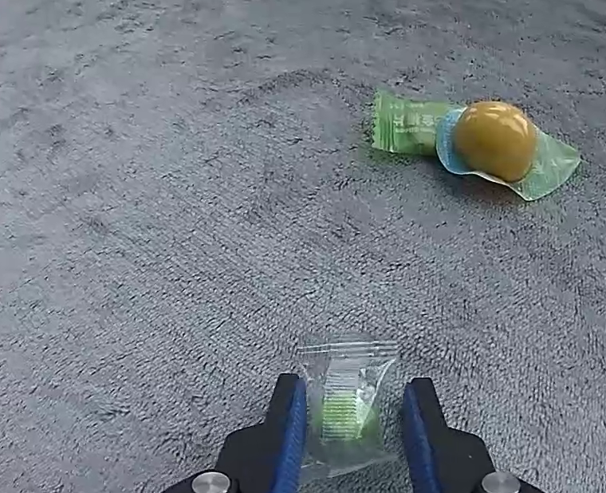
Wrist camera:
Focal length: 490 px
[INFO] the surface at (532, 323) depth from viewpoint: 128 mm.
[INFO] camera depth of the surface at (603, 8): 203 mm.
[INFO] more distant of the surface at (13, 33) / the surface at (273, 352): The surface at (13, 33).
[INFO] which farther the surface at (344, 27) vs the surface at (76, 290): The surface at (344, 27).
